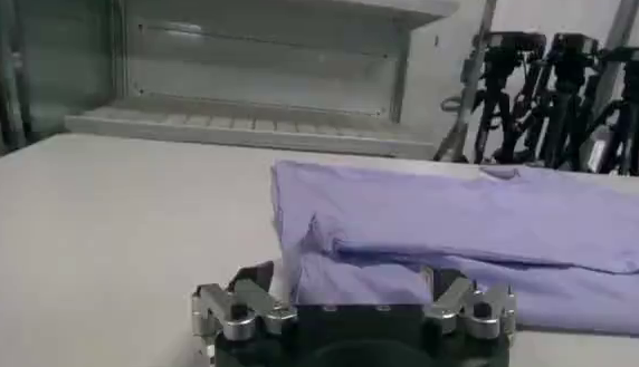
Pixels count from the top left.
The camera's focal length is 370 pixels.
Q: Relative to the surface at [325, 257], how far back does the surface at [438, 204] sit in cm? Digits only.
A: 13.9
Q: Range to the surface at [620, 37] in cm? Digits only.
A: 163.3
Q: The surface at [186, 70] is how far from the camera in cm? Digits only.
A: 118.5
